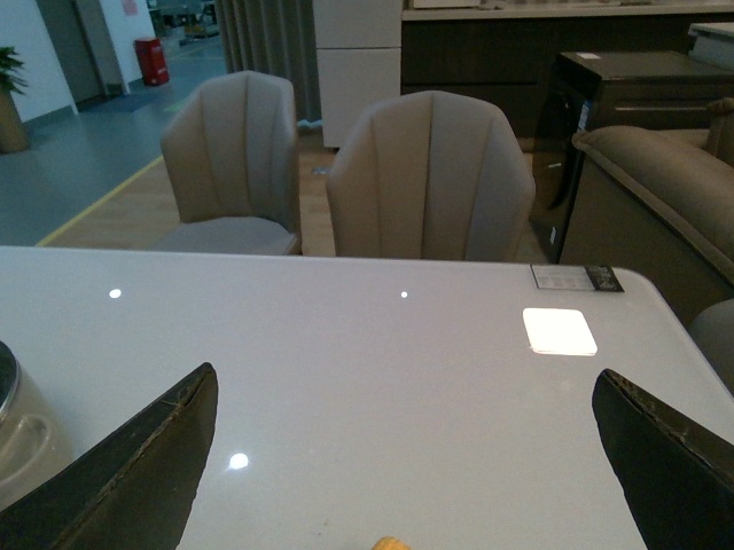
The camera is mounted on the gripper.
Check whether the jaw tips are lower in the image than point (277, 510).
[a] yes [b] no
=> b
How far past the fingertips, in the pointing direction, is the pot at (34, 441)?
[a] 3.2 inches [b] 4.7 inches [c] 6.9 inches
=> c
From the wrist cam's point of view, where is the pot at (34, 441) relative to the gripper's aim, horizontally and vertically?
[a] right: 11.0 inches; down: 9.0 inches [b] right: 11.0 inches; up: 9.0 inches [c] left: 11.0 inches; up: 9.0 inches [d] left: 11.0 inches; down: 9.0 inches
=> d
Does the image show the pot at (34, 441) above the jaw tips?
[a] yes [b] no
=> b
